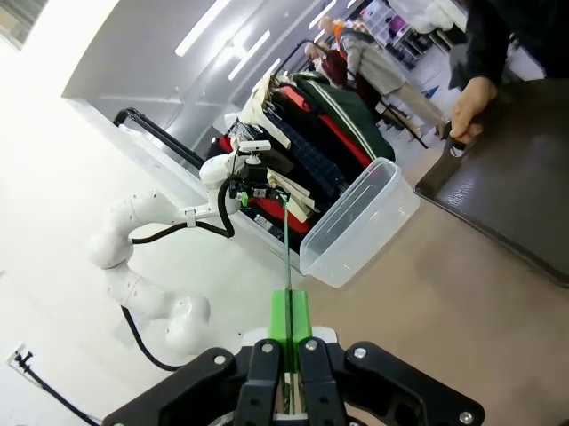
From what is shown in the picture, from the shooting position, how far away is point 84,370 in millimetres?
2291

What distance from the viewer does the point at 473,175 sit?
0.448m

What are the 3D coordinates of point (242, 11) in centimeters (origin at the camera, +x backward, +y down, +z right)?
(-330.1, -253.2, -52.2)

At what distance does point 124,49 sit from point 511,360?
2.687 meters

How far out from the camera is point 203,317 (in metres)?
0.892

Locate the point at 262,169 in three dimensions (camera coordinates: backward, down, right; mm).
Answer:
(-804, -127, -57)

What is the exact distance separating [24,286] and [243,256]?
207.2 cm

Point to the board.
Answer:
[287, 257]

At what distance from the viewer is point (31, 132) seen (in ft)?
5.798

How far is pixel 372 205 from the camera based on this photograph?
2.111 ft

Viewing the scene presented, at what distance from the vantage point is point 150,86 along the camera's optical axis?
9.398 feet

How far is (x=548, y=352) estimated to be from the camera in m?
0.223

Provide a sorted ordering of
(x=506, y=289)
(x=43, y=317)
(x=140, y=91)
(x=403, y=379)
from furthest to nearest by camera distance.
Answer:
(x=140, y=91), (x=43, y=317), (x=506, y=289), (x=403, y=379)

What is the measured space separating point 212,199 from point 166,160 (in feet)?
4.556

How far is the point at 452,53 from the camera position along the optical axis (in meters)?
1.704

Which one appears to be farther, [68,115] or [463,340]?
[68,115]

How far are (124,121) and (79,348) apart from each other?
77.60 inches
